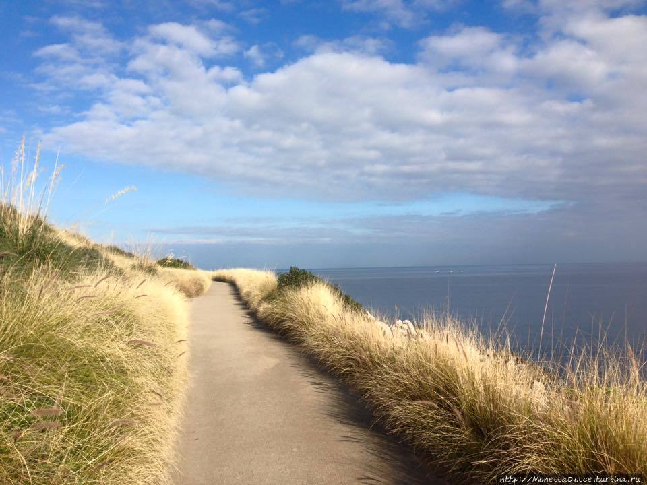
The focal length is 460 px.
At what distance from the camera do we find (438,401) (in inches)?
191

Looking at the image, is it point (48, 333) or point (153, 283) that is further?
point (153, 283)

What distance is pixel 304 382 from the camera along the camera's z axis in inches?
279

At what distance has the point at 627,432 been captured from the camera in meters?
3.21

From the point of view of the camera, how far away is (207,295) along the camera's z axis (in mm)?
23172

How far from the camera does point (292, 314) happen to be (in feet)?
36.7

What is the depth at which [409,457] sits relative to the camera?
4.44m

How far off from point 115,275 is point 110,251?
35.0 feet

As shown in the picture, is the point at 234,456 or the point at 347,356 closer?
the point at 234,456

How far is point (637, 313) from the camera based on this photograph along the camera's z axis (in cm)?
2177

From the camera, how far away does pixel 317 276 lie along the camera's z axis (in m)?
15.6

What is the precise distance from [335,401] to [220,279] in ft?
116

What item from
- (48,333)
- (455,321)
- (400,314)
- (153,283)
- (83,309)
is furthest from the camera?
(400,314)

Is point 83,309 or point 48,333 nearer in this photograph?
point 48,333

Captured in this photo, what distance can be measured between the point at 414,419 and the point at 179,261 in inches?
1430

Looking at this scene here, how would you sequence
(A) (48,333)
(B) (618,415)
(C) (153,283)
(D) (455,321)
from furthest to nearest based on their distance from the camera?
(C) (153,283)
(D) (455,321)
(A) (48,333)
(B) (618,415)

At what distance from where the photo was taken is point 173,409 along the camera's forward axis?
5336 millimetres

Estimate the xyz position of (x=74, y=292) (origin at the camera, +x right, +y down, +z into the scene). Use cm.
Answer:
(-315, 64, 584)

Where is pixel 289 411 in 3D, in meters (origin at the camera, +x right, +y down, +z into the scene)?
(-0.43, 2.14, 5.85)

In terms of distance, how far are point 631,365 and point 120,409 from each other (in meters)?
4.43

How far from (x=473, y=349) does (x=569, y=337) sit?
11739mm

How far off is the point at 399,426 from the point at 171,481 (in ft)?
7.91

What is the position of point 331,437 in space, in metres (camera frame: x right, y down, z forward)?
(0.08, 2.11, 5.00)
